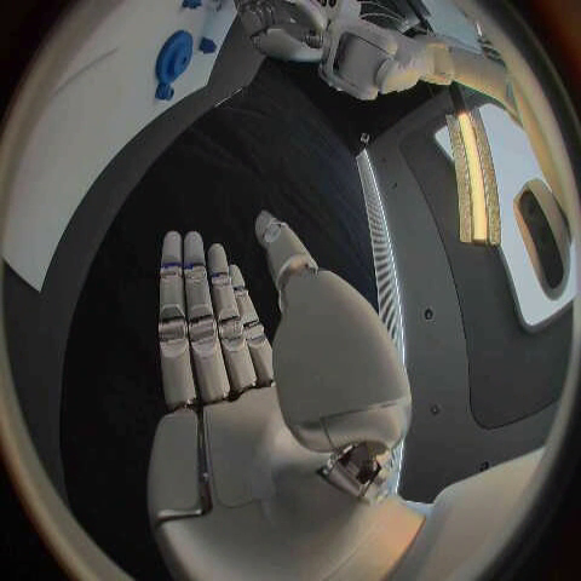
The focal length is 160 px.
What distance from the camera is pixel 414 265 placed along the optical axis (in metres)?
1.283

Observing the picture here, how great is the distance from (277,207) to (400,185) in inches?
69.12

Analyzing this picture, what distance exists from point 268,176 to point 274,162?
143 millimetres

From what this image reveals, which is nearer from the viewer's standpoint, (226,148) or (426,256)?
(226,148)

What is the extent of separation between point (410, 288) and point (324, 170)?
3.983ft

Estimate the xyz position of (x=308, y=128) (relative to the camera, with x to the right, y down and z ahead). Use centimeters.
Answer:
(24.2, -140.6, 143.7)

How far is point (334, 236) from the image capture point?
1.165 metres

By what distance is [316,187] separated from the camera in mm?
1197

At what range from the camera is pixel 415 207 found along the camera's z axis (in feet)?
4.453

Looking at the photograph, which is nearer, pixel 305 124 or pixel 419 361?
pixel 419 361

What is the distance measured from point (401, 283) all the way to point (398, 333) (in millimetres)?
402

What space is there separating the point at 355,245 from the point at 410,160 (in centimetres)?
142.0

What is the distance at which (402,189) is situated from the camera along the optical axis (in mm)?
1546

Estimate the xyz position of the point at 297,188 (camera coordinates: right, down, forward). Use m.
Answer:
(0.078, -0.562, 1.038)

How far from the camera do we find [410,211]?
141.0cm

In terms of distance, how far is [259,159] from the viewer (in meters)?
0.890

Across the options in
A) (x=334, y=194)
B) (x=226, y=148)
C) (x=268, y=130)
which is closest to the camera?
(x=226, y=148)

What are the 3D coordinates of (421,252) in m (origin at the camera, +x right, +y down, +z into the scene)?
(1.310, -0.294, 1.237)

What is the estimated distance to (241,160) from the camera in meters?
0.805

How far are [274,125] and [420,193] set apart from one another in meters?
1.617

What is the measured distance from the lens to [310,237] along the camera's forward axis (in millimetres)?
993

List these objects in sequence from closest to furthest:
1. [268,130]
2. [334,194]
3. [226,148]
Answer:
[226,148] → [268,130] → [334,194]

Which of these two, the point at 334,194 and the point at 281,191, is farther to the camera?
the point at 334,194
